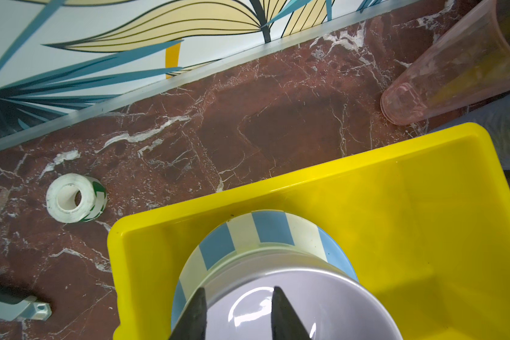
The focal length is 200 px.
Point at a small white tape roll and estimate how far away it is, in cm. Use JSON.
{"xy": [66, 211], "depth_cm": 23.6}
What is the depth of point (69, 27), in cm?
19.9
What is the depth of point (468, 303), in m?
0.24
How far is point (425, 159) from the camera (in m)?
0.25
